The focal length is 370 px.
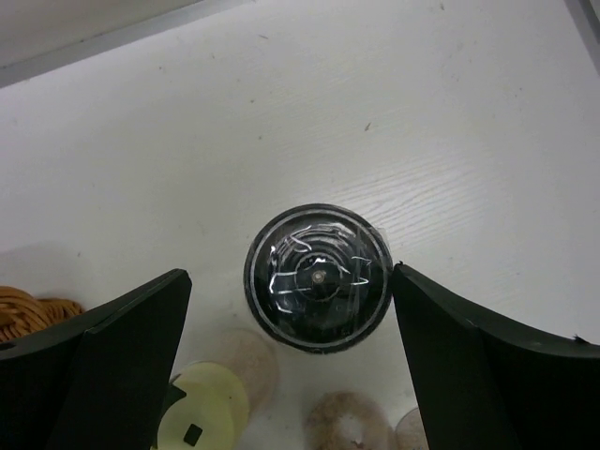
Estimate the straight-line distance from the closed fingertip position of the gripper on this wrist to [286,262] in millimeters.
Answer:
8

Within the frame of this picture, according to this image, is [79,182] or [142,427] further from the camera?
[79,182]

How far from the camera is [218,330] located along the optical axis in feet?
0.922

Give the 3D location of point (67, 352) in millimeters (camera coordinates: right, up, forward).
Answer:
(-47, -25, 73)

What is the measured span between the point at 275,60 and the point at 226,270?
176 mm

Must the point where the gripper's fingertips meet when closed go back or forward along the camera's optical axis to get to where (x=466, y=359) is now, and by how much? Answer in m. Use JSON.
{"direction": "back", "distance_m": 0.066}

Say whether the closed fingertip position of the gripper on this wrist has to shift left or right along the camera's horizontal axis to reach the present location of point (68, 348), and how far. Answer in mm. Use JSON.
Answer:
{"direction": "left", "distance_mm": 42}

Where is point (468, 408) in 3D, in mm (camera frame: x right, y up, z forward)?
(38, -41, 82)

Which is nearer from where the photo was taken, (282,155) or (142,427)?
(142,427)

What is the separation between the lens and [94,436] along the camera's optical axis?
0.268ft

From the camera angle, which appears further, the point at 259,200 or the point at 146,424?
the point at 259,200

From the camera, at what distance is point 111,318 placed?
0.093 m

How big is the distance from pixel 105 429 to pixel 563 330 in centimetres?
30.3

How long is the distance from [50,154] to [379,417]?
336 millimetres

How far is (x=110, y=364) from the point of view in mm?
88

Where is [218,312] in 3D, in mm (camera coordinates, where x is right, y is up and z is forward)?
(-63, -65, 283)

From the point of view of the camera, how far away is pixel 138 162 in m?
0.299

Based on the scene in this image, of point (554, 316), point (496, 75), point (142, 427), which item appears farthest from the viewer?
point (496, 75)

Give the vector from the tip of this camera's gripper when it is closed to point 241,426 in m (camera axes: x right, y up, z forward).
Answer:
(-0.025, -0.080, 0.035)

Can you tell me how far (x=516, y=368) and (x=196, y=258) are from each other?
0.254 meters

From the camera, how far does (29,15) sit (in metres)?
0.297

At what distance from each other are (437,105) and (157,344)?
269 mm

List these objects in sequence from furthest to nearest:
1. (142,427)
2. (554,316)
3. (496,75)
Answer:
(496,75) → (554,316) → (142,427)

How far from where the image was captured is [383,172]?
0.288 meters

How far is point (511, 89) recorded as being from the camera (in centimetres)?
29.0

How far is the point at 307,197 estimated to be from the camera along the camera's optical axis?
0.289 metres

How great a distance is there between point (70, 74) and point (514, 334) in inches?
14.58
